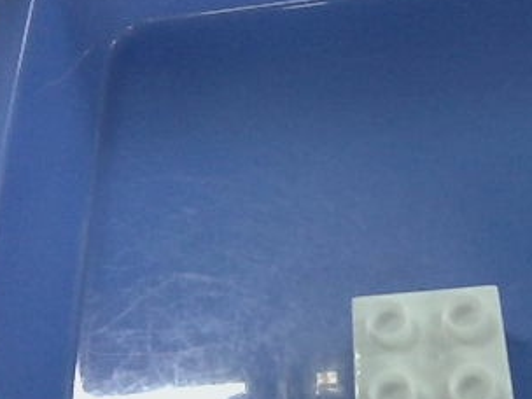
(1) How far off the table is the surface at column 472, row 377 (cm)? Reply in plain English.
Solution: The surface at column 472, row 377 is 2.3 centimeters above the table.
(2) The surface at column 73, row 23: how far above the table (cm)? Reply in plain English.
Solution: Relative to the table, the height of the surface at column 73, row 23 is 1.5 centimeters.
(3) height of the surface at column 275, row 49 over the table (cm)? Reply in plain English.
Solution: The surface at column 275, row 49 is 0.0 centimeters above the table.
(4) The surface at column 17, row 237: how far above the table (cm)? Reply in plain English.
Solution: The surface at column 17, row 237 is 2.0 centimeters above the table.
